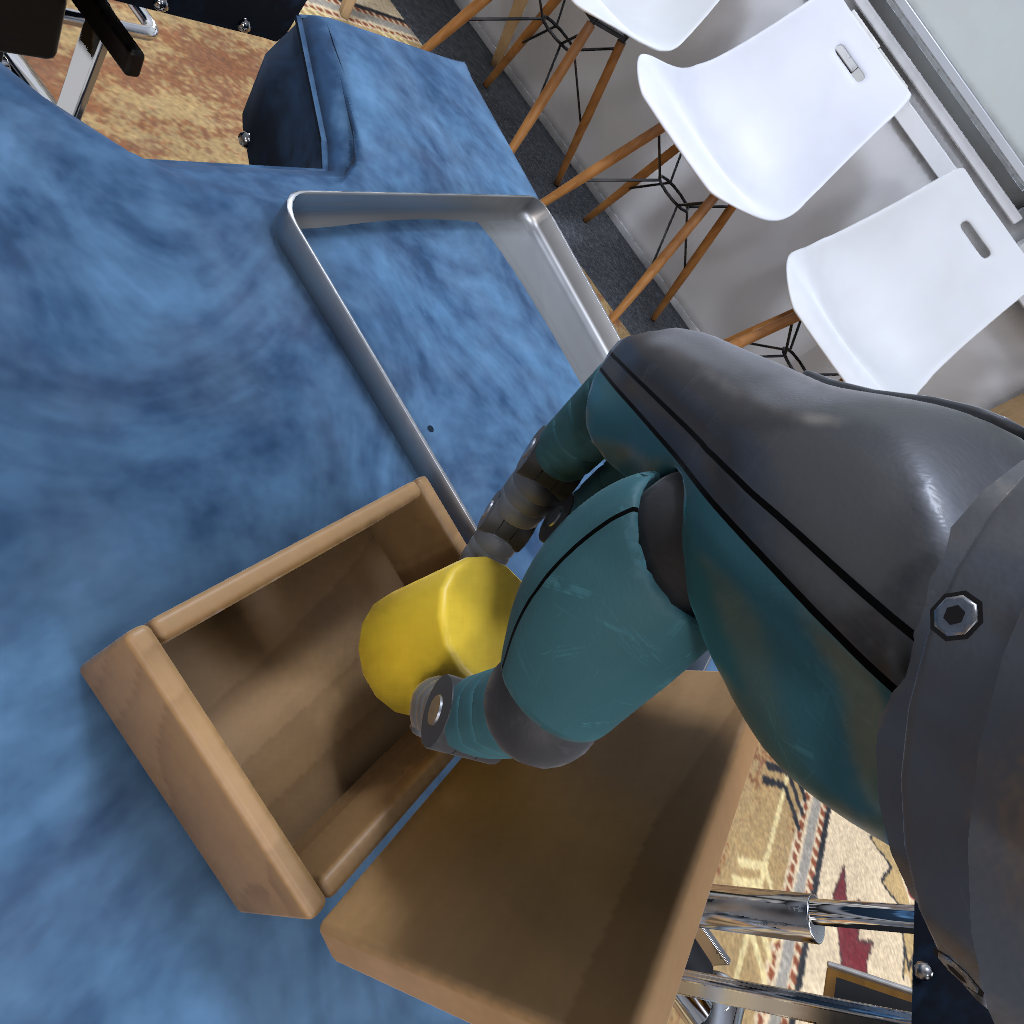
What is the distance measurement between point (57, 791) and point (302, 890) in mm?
65

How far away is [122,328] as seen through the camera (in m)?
0.205

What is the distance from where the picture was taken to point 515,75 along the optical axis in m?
2.169

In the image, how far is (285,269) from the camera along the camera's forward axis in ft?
0.861

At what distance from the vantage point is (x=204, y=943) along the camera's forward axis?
0.165 metres

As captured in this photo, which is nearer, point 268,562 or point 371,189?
point 268,562

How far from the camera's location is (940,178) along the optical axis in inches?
61.55

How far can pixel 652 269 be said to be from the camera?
63.29 inches

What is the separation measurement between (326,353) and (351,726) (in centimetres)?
14.7

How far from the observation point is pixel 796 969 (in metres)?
1.058

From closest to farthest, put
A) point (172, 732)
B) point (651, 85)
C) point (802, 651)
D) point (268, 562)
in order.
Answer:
point (802, 651), point (172, 732), point (268, 562), point (651, 85)

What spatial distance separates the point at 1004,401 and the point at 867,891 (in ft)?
4.558

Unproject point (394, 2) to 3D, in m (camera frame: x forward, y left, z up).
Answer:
(1.844, 0.340, 1.474)

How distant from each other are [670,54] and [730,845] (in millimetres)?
2123

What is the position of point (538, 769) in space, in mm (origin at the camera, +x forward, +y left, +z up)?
(176, -7, -71)

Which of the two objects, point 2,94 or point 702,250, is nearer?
point 2,94

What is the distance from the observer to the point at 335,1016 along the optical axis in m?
0.181

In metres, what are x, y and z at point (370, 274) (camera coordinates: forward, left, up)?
(0.298, 0.066, 0.111)

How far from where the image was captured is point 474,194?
1.197ft

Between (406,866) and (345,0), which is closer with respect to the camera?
(406,866)

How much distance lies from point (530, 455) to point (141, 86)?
4.044ft

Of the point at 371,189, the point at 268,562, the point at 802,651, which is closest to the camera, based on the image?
the point at 802,651

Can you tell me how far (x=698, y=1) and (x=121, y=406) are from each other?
2.013 metres
